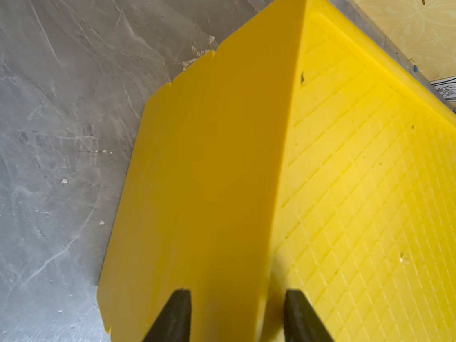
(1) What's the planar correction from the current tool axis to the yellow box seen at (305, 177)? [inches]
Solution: right: 1.1 in, up: 1.3 in
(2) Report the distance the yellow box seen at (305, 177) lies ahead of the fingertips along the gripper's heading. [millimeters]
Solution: approximately 26 mm
